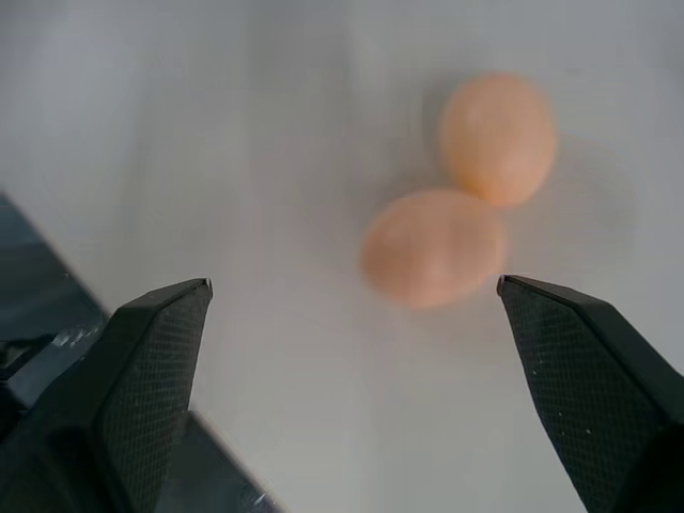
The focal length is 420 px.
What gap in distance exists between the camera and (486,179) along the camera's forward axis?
0.497ft

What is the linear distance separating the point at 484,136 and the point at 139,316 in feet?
0.42

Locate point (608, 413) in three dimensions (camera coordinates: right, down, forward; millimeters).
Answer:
(42, 24, 64)

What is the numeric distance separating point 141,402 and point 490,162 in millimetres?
132

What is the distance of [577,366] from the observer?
72mm

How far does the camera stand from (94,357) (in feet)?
0.21

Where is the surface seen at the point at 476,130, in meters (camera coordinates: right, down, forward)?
(0.051, -0.045, 0.153)

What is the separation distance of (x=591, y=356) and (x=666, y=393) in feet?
0.04

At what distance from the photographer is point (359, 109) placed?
0.20 metres

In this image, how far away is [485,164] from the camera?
15.1 cm

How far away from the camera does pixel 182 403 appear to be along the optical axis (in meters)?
0.08

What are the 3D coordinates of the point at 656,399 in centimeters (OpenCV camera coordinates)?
(4.4, 2.0, 5.7)

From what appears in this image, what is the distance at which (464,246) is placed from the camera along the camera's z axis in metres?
0.15

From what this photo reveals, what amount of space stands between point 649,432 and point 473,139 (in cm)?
11.7

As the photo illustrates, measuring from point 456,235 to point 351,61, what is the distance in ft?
0.35

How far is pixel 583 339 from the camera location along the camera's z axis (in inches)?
2.77

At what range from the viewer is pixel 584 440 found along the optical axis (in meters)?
0.07

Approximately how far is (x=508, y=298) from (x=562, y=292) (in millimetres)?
20
